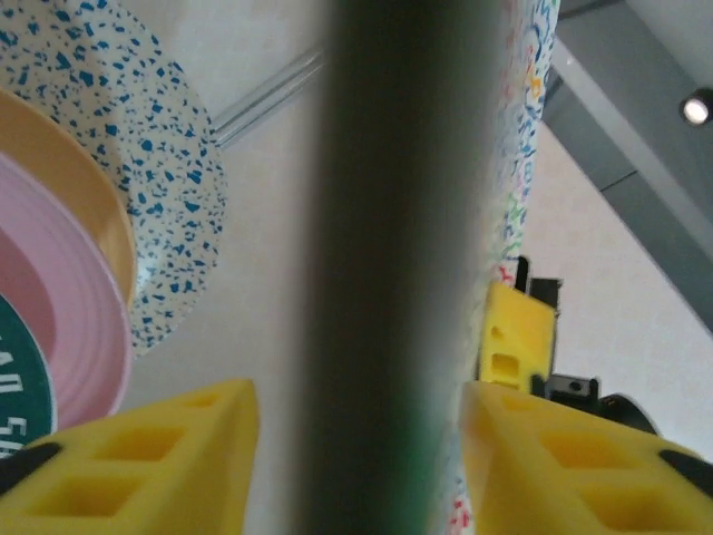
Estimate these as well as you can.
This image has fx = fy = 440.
1. What is the distance between the blue-speckled plate at pixel <156, 190> and the spot at <613, 56>, measured point to point?
3339 mm
2. Report the depth value at the spot at <613, 56>.
2775 mm
3. Looking at this photo, what's the depth of the spot at <596, 36>?
2791 mm
4. Which sits in front relative to the camera, the spot at <662, 198> or the blue-speckled plate at pixel <156, 190>?
the blue-speckled plate at pixel <156, 190>
5. Between the spot at <701, 339> and the spot at <48, 158>, which is at greater depth?
the spot at <701, 339>
6. Quick one: depth of the spot at <40, 240>?
169 mm
